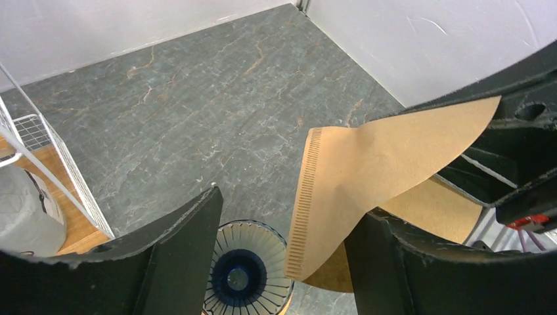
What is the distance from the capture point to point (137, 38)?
59.4 centimetres

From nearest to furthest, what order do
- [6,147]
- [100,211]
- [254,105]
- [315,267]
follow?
[315,267]
[6,147]
[100,211]
[254,105]

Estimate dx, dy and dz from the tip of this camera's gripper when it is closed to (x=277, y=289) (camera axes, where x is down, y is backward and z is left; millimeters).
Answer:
(112, -131, 4)

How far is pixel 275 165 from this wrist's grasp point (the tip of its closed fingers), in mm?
396

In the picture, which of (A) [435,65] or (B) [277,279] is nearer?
(B) [277,279]

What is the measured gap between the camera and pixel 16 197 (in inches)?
12.16

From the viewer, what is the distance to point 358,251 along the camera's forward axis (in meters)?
0.112

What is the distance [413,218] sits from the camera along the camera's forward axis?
146 millimetres

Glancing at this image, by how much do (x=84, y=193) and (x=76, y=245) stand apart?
7.2 cm

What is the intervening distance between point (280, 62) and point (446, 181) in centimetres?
59.0

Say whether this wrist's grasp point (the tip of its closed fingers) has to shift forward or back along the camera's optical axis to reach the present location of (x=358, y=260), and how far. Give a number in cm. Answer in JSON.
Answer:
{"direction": "back", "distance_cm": 3.8}

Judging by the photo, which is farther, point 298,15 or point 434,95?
point 298,15

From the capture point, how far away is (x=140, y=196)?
1.504 feet

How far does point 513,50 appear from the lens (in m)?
0.540

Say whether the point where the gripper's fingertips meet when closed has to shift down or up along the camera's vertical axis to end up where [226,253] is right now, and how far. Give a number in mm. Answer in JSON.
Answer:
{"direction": "down", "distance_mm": 86}

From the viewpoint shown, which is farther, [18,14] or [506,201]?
[18,14]

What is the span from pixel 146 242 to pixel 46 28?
586 mm

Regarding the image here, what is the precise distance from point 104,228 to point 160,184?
0.351ft

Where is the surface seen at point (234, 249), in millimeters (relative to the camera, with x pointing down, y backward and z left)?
(102, -314, 54)

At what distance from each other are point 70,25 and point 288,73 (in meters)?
0.426

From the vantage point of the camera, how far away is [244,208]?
1.603 feet

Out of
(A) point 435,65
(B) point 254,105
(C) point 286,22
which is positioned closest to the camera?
(B) point 254,105

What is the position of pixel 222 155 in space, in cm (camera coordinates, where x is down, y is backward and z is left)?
(-0.4, -52.9, 11.2)

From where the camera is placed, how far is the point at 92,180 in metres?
0.454

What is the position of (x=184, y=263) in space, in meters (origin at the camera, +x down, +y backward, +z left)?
(0.034, -0.092, 0.032)

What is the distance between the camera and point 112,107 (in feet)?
1.721

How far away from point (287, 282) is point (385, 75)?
665mm
